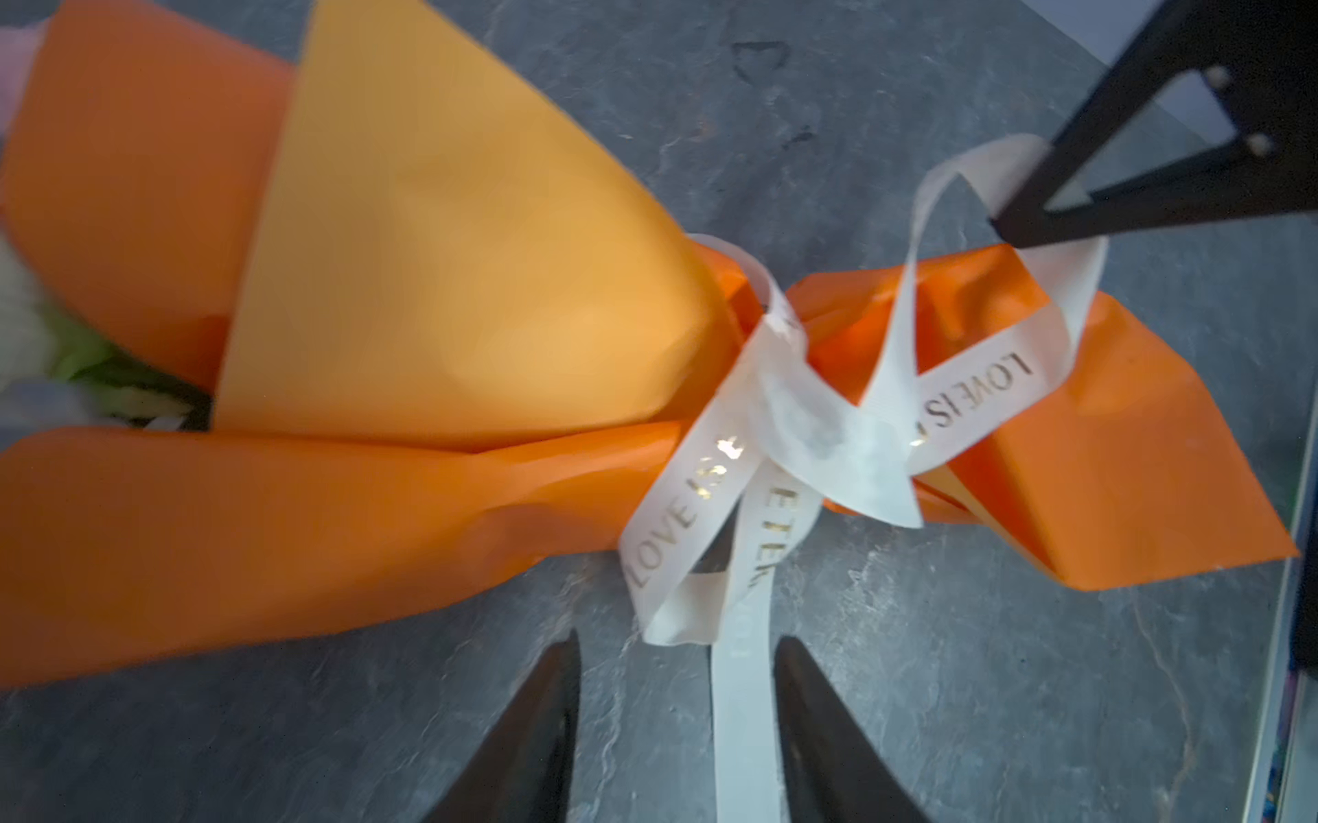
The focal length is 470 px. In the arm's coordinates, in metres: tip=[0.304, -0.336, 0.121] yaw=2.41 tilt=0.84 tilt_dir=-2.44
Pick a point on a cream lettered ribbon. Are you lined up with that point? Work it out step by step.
Cream lettered ribbon: at (780, 447)
Spot straight below the gripper: (625, 632)
Gap right in the image ~ 0.033 m
Gap up in the image ~ 0.047 m
Image right, in the arm's axes = (cos(yaw), sin(yaw)) = (cos(2.41), sin(2.41)) = (-0.744, 0.668)
Image up, in the arm's axes = (-sin(yaw), cos(yaw)) = (-0.668, -0.744)
Move = gap right * image right + gap up * image up = 0.033 * (-0.744, 0.668) + 0.047 * (-0.668, -0.744) = (-0.056, -0.013) m
New position = tip + move = (0.304, -0.336) + (-0.056, -0.013) = (0.248, -0.349) m
Distance to move = sqrt((-0.056)**2 + (-0.013)**2) = 0.057 m
Lined up (within 0.02 m)? 0.057 >= 0.02, so no
